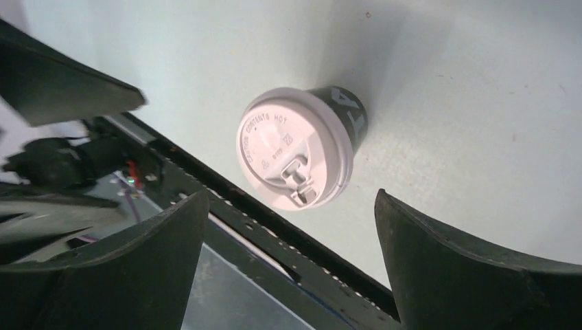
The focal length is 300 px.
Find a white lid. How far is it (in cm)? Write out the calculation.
Location: (294, 161)
Endpoints: (246, 111), (331, 198)
Span in pixels = sqrt((331 - 246)**2 + (198 - 111)**2) = 122 px
Actual span ~ 8.3 cm
Distance = focal length * actual span / span in pixels = 300 * 8.3 / 122 = 20.4 cm
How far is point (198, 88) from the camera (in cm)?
36.5
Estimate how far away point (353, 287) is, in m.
0.37
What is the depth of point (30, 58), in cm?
16.4
